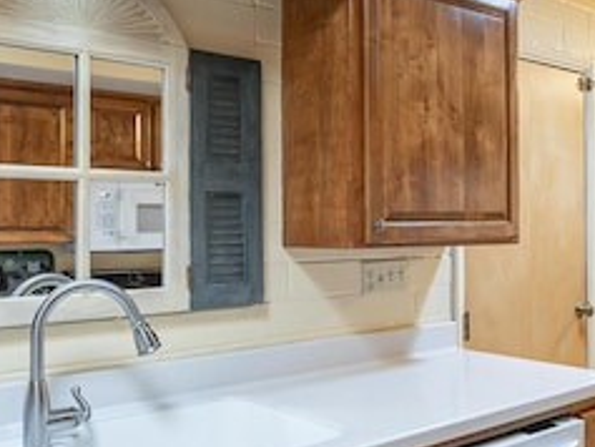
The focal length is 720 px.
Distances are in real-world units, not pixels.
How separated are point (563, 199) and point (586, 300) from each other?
441 millimetres

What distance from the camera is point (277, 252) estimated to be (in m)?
1.98

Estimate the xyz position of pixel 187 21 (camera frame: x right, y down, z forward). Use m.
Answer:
(-0.27, -0.50, 1.84)

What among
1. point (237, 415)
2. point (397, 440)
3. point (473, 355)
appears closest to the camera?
point (397, 440)

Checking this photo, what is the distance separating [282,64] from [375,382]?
2.96 ft

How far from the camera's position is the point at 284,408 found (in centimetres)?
167

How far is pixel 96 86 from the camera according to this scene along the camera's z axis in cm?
172

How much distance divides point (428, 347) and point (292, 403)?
0.72 m

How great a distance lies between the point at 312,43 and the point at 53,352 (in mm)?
993

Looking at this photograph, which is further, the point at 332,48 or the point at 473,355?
the point at 473,355

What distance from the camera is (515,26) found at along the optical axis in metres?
2.19

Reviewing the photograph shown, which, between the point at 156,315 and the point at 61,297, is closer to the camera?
the point at 61,297

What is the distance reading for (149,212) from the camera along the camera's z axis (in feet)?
5.84

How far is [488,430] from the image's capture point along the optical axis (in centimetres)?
155

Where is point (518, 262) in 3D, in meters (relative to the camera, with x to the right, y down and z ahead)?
(0.84, 0.15, 2.67)

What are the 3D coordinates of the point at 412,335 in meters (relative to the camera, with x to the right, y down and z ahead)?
(0.37, 0.35, 2.24)

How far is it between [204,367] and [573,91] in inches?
77.5

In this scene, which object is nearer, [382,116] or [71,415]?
[71,415]

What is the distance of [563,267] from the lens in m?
2.83

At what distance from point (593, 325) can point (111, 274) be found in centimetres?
208

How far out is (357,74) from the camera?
183cm

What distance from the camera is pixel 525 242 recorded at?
2688 millimetres

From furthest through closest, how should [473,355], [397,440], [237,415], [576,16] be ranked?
[576,16] → [473,355] → [237,415] → [397,440]
